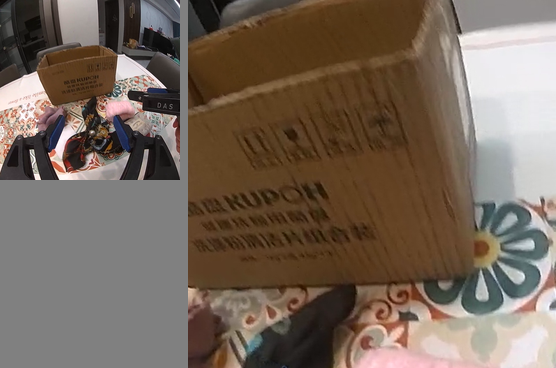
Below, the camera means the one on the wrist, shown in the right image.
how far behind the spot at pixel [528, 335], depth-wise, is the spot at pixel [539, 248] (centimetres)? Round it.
4 cm

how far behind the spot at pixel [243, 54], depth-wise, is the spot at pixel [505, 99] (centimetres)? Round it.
6 cm

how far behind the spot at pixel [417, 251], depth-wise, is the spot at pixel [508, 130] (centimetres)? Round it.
11 cm

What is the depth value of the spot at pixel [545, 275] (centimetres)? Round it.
24 cm

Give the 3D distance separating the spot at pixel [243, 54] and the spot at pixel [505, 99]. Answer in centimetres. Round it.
24 cm

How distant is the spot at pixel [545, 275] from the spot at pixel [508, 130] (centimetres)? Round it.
15 cm

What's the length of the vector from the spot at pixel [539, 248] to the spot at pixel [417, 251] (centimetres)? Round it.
8 cm

